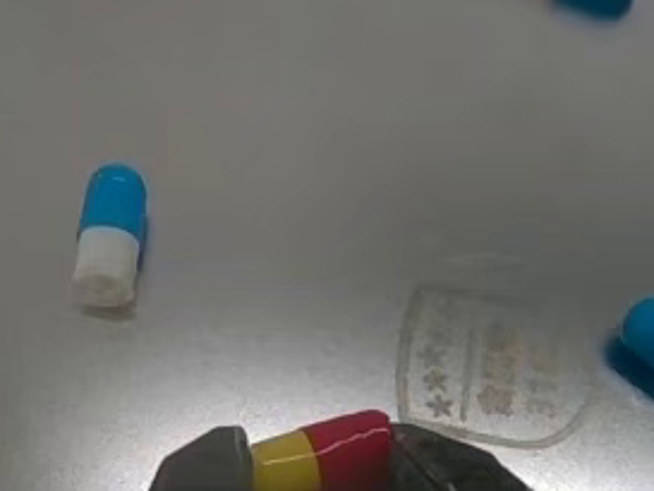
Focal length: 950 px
Question: Length of the straight line joining the point at [197, 365] and the red-yellow capsule at [322, 463] in inches?
Answer: roughly 0.8 inches

Question: Who's farther from the camera here, the red-yellow capsule at [322, 463] or the point at [394, 257]?
Answer: the point at [394, 257]

Question: What distance separates the point at [434, 135] from the camera in inches?
Answer: roughly 5.0 inches

Question: How distant is the point at [415, 343] from the point at [434, 135] in inches?
Answer: roughly 1.2 inches

Question: How far is the point at [298, 370] from me, looking through this camera in inches?
Answer: roughly 4.2 inches

Question: I need to know which is nearer the camera, the point at [415, 29] or the point at [415, 343].
Answer: the point at [415, 343]

Question: camera to the point at [140, 94] distance pls
Report lengths in inches.
Answer: roughly 4.9 inches

Question: Camera distance of the point at [197, 365] in inches?
Answer: roughly 4.1 inches

